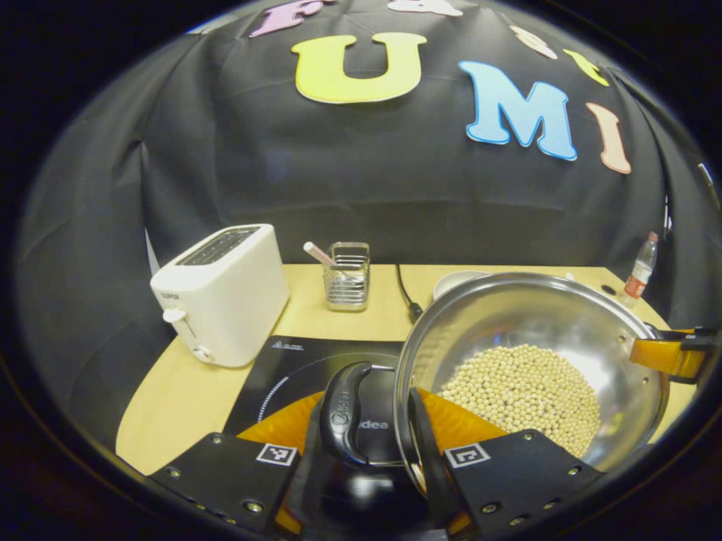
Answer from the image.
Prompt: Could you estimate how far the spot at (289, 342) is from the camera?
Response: 11.8 inches

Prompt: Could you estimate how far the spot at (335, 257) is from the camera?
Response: 19.8 inches

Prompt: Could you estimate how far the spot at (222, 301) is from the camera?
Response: 10.5 inches

